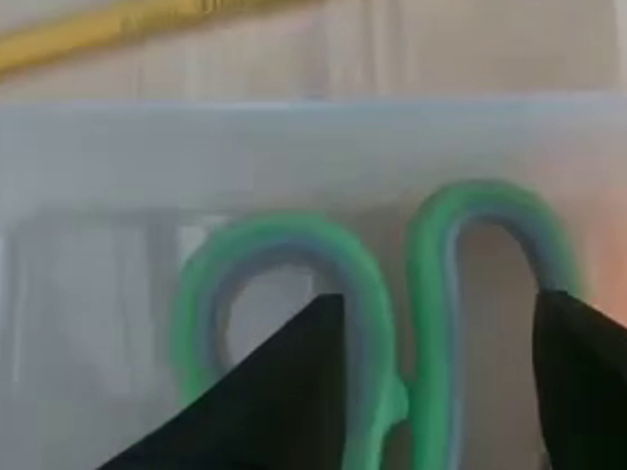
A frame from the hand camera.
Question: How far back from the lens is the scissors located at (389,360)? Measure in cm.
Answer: About 12.1 centimetres

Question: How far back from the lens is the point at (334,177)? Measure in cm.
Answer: About 13.3 centimetres

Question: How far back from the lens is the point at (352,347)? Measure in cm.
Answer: About 12.0 centimetres

